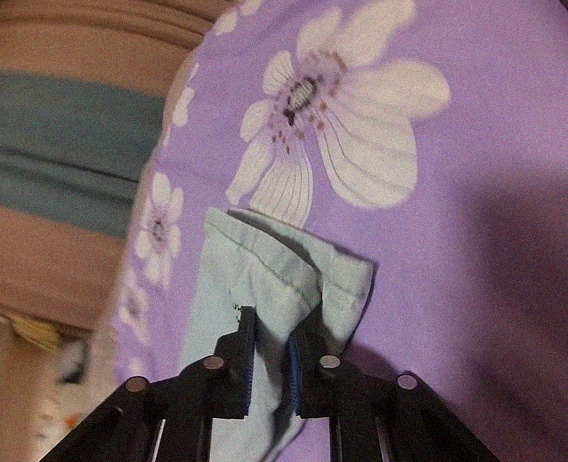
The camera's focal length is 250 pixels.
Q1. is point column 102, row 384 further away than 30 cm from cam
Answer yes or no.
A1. yes

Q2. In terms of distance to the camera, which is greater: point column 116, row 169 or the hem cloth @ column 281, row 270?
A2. point column 116, row 169

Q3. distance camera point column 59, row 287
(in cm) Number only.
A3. 116.2

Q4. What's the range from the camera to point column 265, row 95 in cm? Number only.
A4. 25.4

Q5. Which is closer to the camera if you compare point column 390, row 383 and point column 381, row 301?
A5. point column 390, row 383

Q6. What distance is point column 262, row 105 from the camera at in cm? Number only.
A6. 25.3

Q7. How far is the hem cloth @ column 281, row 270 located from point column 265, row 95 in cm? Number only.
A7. 21.8

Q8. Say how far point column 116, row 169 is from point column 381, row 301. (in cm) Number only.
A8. 142.4

